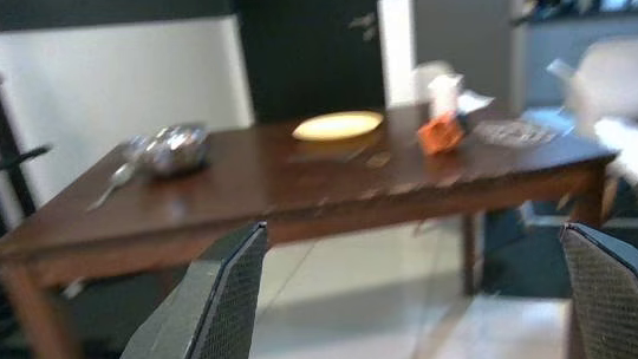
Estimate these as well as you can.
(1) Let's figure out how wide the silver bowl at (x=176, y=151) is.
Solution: 15.0cm
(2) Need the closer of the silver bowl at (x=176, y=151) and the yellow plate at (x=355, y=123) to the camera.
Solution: The silver bowl
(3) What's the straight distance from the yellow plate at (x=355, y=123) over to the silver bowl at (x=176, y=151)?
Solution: 40.7cm
